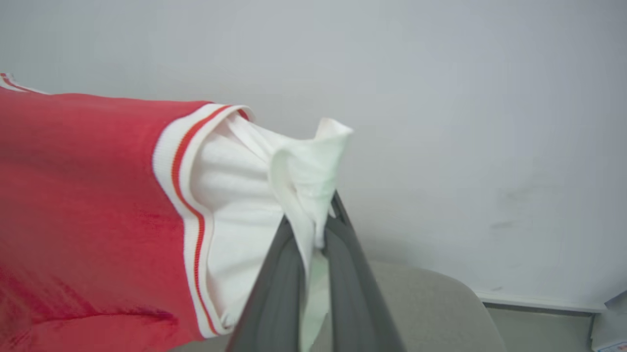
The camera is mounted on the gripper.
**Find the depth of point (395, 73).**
14.4 in

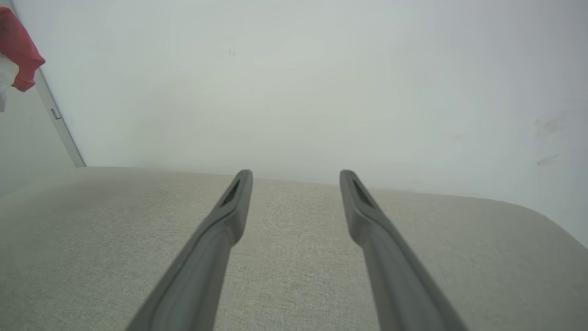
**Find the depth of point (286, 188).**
17.3 in

